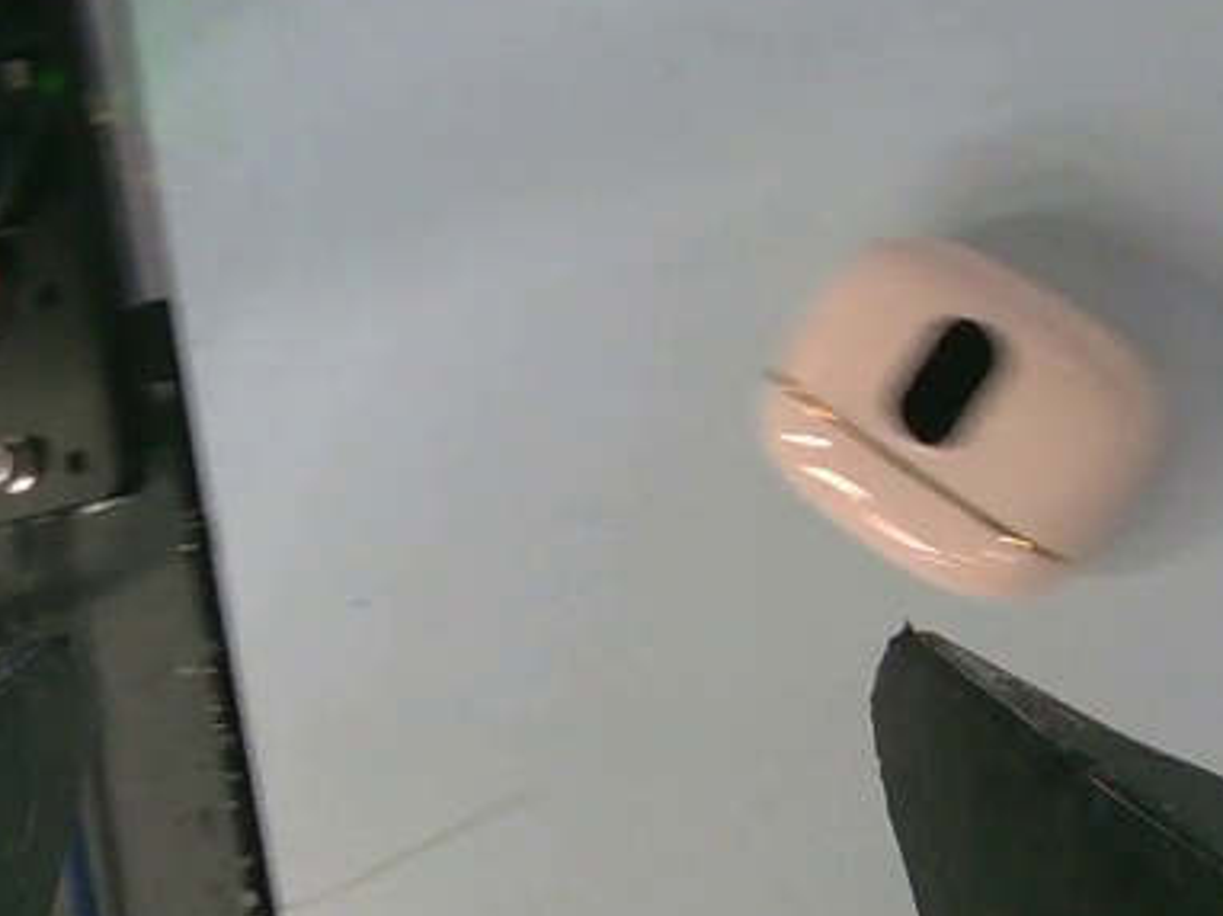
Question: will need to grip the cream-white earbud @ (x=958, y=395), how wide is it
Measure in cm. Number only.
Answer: 5.3

